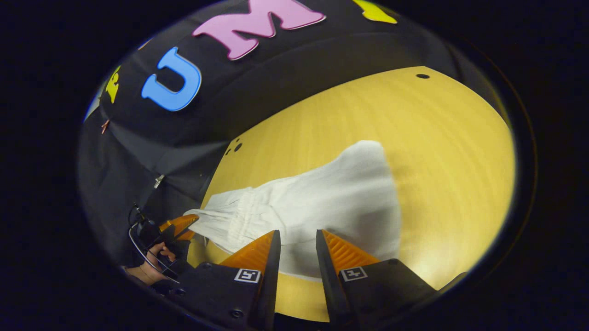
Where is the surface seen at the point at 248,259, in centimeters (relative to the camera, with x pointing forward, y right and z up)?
(8.4, -3.4, -7.4)

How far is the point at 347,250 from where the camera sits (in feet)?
0.314

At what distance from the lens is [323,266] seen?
0.080m

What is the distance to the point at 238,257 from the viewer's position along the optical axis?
8.4 centimetres

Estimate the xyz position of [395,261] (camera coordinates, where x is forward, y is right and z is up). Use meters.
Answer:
(0.060, 0.065, -0.068)

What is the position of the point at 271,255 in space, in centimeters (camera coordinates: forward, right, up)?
(9.3, -1.8, -7.5)

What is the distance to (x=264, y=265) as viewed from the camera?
7.7 cm

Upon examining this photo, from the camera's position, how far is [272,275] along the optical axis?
2.67 inches

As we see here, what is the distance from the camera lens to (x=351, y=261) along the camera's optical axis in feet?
0.257

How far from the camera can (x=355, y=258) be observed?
3.23 inches

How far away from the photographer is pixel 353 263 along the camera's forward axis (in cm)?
7.6

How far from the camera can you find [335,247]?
0.338 feet
